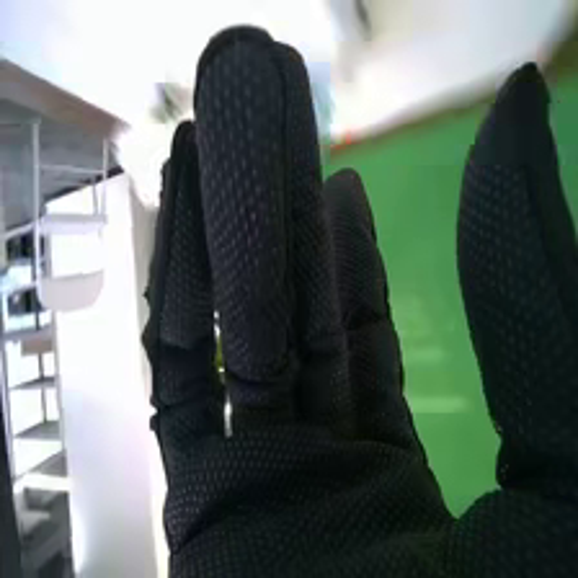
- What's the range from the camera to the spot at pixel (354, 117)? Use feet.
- ~0.9 ft
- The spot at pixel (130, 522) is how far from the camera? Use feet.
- ~9.6 ft
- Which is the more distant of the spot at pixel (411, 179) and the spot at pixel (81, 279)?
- the spot at pixel (81, 279)
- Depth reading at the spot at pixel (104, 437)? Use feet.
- ~9.8 ft
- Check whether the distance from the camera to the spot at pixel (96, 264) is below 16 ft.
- yes
